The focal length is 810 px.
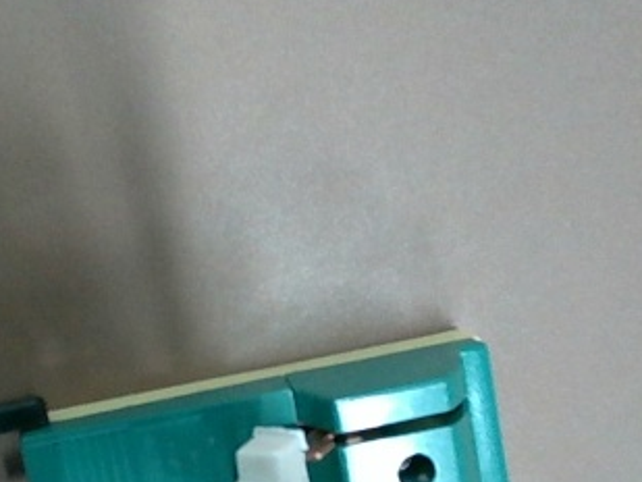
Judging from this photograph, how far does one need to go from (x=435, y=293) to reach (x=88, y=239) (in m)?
0.098

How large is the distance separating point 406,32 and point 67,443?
141 millimetres

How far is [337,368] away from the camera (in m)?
0.207

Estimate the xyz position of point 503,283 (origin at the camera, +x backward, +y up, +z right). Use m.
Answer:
(-0.235, -0.013, 0.051)

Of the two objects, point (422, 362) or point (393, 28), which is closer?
point (422, 362)

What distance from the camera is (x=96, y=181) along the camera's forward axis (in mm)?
214

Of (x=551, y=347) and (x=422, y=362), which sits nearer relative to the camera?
(x=422, y=362)

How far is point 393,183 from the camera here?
0.229 meters

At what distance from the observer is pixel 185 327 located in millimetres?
218

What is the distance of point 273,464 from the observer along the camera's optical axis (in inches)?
6.99

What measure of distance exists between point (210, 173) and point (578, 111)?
104 mm

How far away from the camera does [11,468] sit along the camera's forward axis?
0.688 feet

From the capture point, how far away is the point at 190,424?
189mm

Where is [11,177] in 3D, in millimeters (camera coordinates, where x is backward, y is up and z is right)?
(-210, 17, -83)

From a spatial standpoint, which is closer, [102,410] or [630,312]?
[102,410]

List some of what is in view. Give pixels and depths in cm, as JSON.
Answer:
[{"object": "load switch", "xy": [142, 478], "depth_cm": 18.7}]

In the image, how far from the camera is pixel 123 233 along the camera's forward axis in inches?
8.48

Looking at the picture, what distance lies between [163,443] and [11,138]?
92 millimetres
